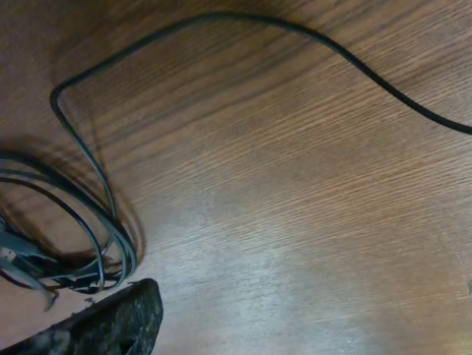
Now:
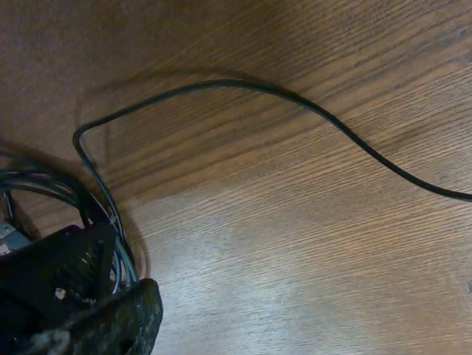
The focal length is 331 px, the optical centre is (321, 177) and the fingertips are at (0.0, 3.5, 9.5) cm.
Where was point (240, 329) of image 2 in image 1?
[230, 296]
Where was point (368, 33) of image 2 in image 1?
out of view
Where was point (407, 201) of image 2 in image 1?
[396, 156]
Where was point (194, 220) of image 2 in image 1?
[174, 185]
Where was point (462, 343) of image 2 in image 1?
[453, 301]
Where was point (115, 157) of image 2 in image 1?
[86, 119]
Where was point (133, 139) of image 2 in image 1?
[102, 99]
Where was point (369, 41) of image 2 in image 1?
out of view
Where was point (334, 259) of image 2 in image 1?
[322, 221]
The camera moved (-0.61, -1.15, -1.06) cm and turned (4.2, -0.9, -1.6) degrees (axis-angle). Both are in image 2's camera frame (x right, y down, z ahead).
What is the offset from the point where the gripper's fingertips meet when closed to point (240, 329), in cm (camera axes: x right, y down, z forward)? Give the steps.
In image 1: (230, 296)
Lens distortion: small
Corrected for the turn = (230, 296) rotated by (-4.2, 0.9, 1.6) degrees = (229, 321)
Disparity in x = 229 − 240 = -11 px
Pixels from centre = 229 − 321 = -92 px
Depth = (focal length × move right − pixels from centre × move ahead) / disparity = (331 × (-0.61) − (-92) × (-1.06)) / (-11) = (-201.91 − 97.52) / (-11) = -299.43 / (-11) = 27.2 cm
Right of the camera = (x − centre x) × depth / focal length = (240 − 321) × 27.2 / 331 = -6.7 cm
Down from the camera = (y − centre y) × depth / focal length = (329 − 177) × 27.2 / 331 = 12.5 cm
From the fingertips = (right, down, depth) − fingertips = (-6.7, 12.5, 27.2) − (0.0, 3.5, 9.5) = (-6.7, 9.0, 17.7) cm
Is that point where the fingertips would close? no
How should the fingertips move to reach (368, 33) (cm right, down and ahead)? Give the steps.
In image 1: out of view, so can't triangulate
Depth ≈ 16.0 cm
Right of the camera = (x − centre x) × depth / focal length = (368 − 321) × 16.0 / 331 = 2.3 cm
Down from the camera = (y − centre y) × depth / focal length = (33 − 177) × 16.0 / 331 = -7.0 cm
From the fingertips = (right, down, depth) − fingertips = (2.3, -7.0, 16.0) − (0.0, 3.5, 9.5) = (2.3, -10.5, 6.5) cm
Is that point where the fingertips would close? no
